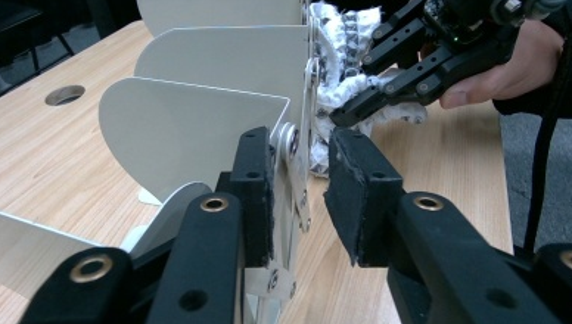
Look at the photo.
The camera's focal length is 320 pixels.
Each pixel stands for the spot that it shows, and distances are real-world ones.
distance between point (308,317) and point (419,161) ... 7.2 in.
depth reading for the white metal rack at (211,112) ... 6.0 in.
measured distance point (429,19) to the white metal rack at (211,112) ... 6.7 in.
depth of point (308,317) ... 8.1 in.
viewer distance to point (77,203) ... 11.1 in.
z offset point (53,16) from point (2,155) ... 70.9 in.
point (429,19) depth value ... 8.8 in.
